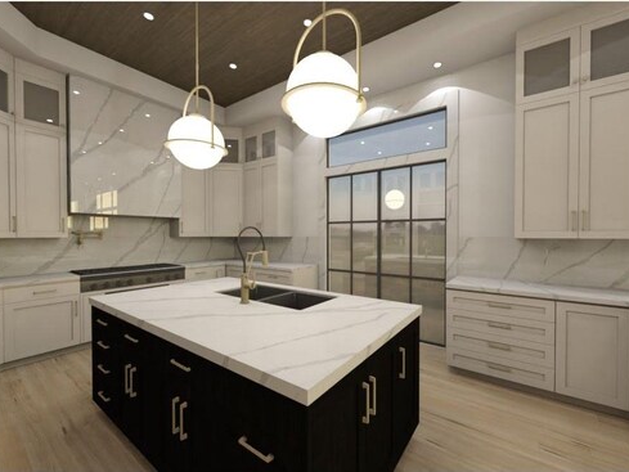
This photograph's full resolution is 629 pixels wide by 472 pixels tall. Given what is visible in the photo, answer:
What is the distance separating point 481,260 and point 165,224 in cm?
432

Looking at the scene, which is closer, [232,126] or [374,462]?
[374,462]

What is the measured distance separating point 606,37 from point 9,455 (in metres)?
4.74

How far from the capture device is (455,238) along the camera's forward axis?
10.2 feet

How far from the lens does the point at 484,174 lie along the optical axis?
293 cm

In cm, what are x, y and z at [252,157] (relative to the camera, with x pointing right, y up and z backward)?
(-96, 125, -488)

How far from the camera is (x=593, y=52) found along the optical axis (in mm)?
2129

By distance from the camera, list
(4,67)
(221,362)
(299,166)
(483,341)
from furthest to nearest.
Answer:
(299,166)
(4,67)
(483,341)
(221,362)

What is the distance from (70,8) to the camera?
281 centimetres

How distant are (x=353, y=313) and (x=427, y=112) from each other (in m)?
2.74

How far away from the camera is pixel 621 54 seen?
80.1 inches

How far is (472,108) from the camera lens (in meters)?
2.99

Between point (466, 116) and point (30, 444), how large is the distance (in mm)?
4256

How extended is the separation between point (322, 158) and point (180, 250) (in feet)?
8.61

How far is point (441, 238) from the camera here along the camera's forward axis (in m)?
3.30

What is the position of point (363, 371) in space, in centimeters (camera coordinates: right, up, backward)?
(20, -53, -118)

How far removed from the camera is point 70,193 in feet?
11.4

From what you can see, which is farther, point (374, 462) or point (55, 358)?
point (55, 358)

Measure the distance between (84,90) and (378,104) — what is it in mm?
3353

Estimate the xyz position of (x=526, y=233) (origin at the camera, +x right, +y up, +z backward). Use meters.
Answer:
(1.82, 0.02, -2.44)

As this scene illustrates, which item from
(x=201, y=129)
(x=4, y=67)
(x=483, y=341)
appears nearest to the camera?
(x=201, y=129)

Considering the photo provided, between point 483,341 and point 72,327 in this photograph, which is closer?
point 483,341

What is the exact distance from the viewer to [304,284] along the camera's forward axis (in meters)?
4.23
